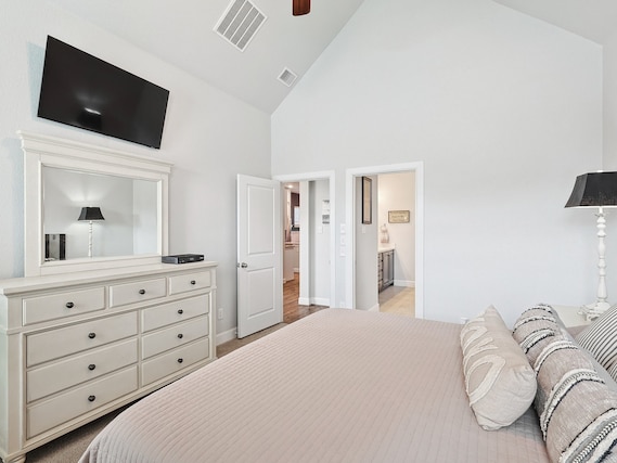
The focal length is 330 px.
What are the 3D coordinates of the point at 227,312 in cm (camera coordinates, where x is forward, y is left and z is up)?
(375, 94, -93)

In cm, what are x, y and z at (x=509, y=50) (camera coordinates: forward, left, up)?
(321, -195, 176)

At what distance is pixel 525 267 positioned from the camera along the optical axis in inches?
125

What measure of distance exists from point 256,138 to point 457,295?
3.01 meters

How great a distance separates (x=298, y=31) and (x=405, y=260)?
520cm

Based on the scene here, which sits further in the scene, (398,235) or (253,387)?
(398,235)

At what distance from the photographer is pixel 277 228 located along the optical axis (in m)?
4.30

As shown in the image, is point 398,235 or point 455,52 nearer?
point 455,52

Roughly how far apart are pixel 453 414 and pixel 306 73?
4.17 meters

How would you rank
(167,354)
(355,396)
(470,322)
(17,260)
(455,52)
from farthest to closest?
(455,52) > (167,354) > (17,260) > (470,322) > (355,396)

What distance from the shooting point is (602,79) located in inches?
113

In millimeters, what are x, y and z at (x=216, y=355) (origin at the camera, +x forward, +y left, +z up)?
(3173, 897, -1200)

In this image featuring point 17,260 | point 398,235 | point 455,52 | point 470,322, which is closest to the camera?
point 470,322

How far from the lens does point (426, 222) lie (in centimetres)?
357

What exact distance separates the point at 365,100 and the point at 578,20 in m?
1.95

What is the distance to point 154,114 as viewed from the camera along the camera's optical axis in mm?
2903

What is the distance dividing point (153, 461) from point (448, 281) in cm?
322

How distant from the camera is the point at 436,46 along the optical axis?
3536mm

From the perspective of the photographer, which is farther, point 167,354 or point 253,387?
point 167,354

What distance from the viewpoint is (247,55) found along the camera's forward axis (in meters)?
3.45

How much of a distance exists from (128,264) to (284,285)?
468cm

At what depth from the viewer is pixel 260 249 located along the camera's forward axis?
4.06 m

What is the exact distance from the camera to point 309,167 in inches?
167
